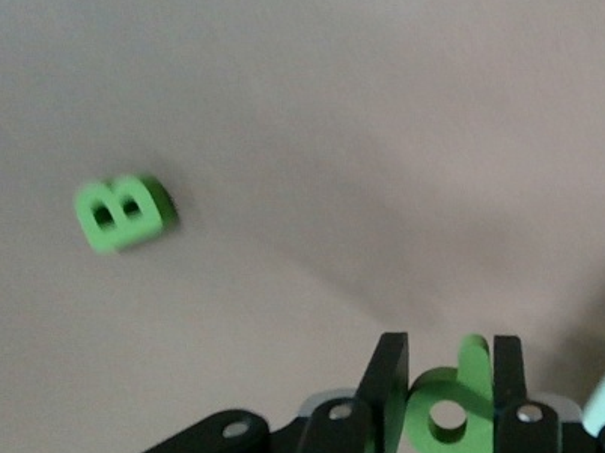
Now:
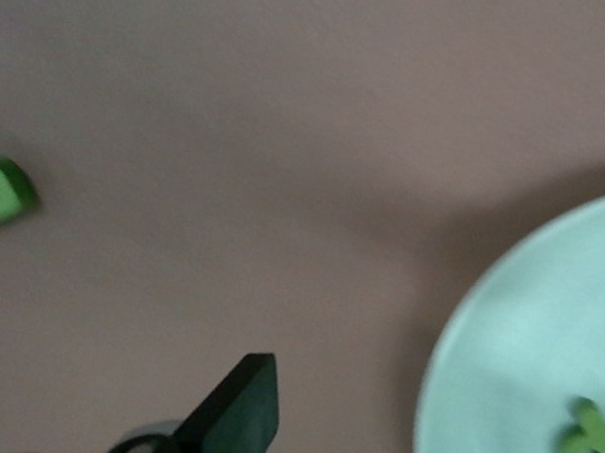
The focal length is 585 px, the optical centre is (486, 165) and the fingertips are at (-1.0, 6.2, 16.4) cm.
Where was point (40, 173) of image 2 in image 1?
[179, 192]
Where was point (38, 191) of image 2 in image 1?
[178, 210]
